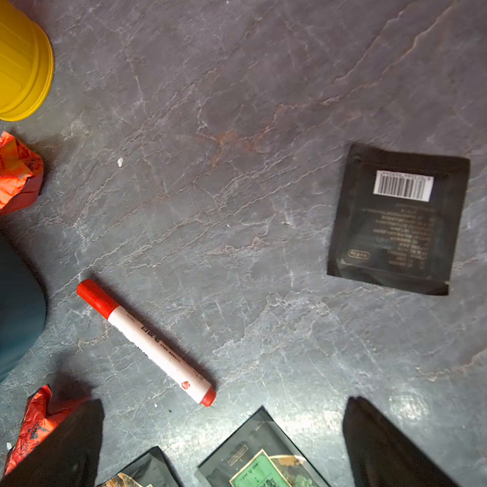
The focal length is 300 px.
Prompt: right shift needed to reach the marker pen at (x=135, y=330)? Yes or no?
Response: no

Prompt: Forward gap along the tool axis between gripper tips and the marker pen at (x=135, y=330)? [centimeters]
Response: ~12.8 centimeters

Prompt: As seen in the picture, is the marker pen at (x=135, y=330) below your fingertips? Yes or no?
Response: no

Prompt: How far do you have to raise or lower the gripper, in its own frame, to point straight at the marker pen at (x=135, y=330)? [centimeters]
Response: down 7.7 centimeters

